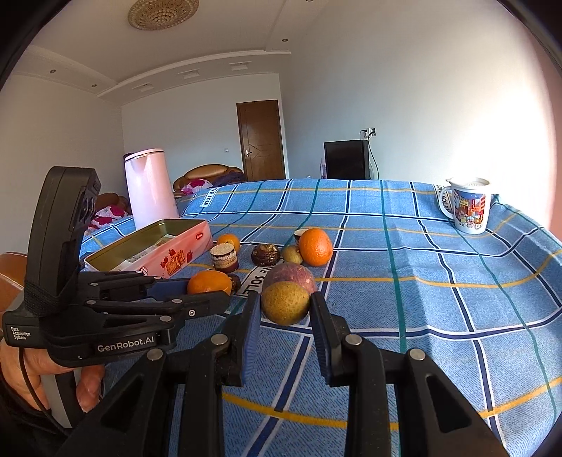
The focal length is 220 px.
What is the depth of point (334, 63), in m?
1.69
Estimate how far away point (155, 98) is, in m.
3.16
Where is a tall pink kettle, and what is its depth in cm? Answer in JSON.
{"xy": [151, 195], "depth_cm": 47.9}
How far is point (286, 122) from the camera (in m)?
3.97
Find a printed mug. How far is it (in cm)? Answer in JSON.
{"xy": [465, 191], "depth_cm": 27.3}
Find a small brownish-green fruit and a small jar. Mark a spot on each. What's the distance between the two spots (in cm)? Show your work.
Small brownish-green fruit: at (283, 300), depth ~ 10.8 cm
Small jar: at (223, 254), depth ~ 26.4 cm
Offset in the image plane ~ 7.7 cm
Depth offset = 26.4 - 10.8 = 15.6 cm
Straight-line distance = sqrt(offset in the image plane**2 + depth offset**2) = sqrt(7.7**2 + 15.6**2) = 17.4 cm
